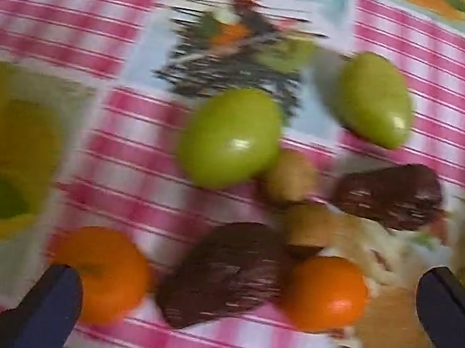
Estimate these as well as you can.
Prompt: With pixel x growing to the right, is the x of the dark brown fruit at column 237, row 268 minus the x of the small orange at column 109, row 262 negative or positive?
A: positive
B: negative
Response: A

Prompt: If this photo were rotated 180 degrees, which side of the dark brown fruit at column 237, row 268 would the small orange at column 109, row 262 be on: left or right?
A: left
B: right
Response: B

